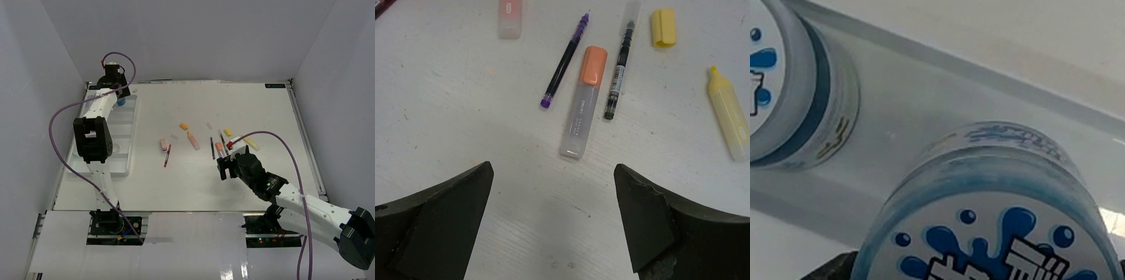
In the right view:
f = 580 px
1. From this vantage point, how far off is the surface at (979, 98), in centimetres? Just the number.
25.1
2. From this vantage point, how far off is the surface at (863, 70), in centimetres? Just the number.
26.1
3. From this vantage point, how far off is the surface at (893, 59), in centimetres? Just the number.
25.9
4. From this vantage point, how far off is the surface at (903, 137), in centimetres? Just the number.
25.5
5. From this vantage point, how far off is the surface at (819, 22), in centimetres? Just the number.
25.9
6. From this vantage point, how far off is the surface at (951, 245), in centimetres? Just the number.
12.2
